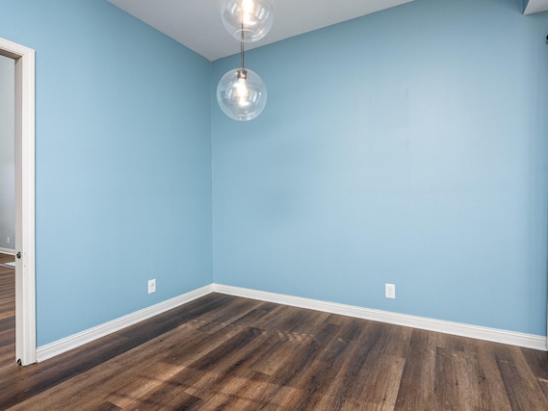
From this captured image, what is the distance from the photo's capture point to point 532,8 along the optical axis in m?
2.31

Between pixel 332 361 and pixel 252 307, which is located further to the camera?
pixel 252 307

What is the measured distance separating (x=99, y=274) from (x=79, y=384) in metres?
0.94

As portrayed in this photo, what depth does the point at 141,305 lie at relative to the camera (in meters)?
3.12

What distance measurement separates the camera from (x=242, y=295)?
379 cm

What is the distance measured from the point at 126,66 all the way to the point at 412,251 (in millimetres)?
3178

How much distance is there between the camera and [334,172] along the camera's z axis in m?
3.20

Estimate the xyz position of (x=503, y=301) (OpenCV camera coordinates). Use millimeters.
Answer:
(1883, 792, 2516)

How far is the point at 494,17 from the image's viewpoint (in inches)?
98.1

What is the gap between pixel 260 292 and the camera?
367 cm

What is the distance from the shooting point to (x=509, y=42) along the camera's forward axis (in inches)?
96.2

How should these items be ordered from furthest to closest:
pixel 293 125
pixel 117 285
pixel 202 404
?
pixel 293 125
pixel 117 285
pixel 202 404

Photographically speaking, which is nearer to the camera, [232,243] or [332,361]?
[332,361]

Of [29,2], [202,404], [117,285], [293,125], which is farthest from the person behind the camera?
[293,125]

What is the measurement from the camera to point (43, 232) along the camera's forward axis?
2359 mm

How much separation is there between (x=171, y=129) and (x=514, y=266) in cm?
346

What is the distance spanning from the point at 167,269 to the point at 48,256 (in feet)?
3.90

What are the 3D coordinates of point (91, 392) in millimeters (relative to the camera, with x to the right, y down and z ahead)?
(-1133, 1165, 1953)

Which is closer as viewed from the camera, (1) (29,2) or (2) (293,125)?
(1) (29,2)

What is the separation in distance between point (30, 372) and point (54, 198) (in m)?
1.23

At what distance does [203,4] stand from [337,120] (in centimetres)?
163

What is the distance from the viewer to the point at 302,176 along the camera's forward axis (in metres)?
3.38

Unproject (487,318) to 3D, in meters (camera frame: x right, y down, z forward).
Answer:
(1.79, 0.94, 2.57)
